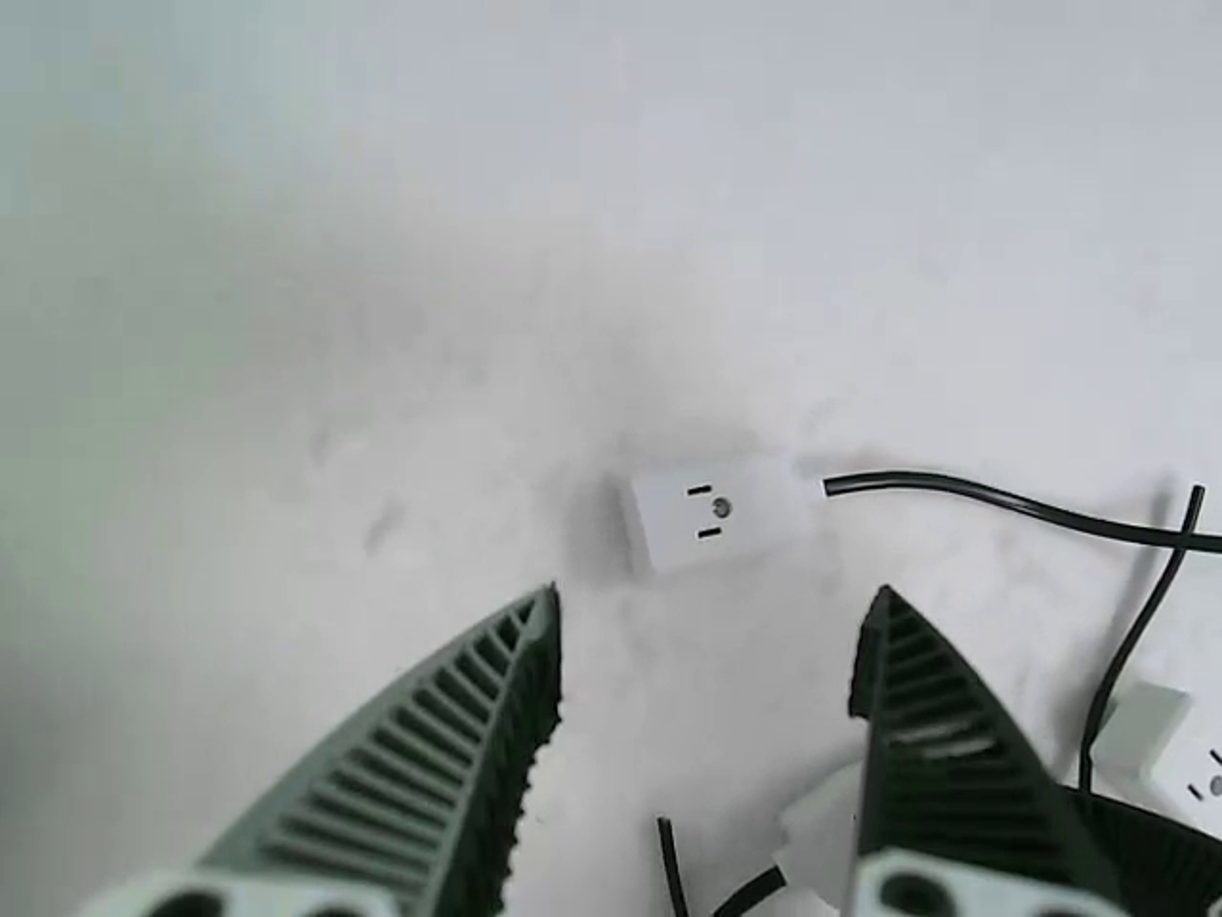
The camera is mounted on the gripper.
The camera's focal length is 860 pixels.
Query: If the robot shifts sideways to the camera's left, does it go away from or toward the white outlet block at [1156, 749]?
Result: Away from.
Query: If the white outlet block at [1156, 749] and the white two-prong plug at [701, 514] were accidentally swapped, on which side of the white two-prong plug would the white outlet block at [1156, 749] then be, left or right?
Result: Left.
Query: If the photo is revealed on screen with an upward wipe, which of the white outlet block at [1156, 749] or the white two-prong plug shows up first?
Result: The white outlet block.
